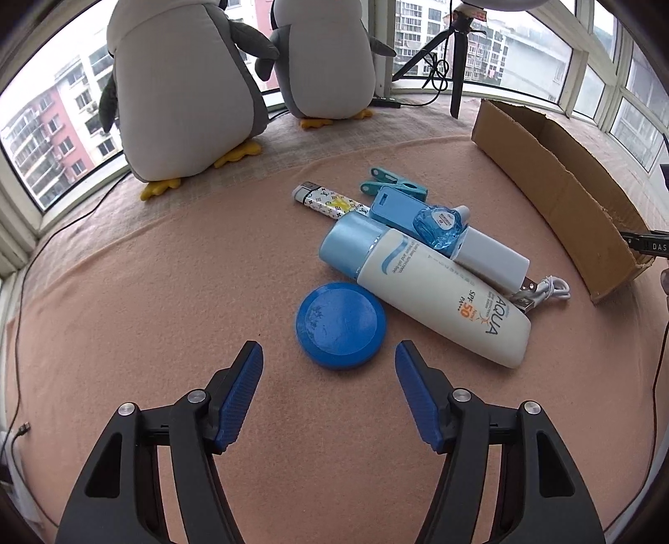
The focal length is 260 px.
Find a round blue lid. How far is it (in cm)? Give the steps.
Position in the image: (340, 324)
Edges: (309, 294), (371, 356)
Size in pixels = sqrt((371 - 309)**2 + (356 - 294)**2) = 88 px
Actual size ~ 4.6 cm
Depth = focal length * actual size / size in pixels = 260 * 4.6 / 88 = 13.6 cm
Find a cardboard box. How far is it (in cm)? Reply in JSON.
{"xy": [537, 165], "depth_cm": 17.1}
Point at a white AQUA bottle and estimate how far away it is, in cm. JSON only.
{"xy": [407, 274], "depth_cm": 12.5}
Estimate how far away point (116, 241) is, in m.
0.19
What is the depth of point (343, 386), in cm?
12.7
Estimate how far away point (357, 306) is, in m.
0.13
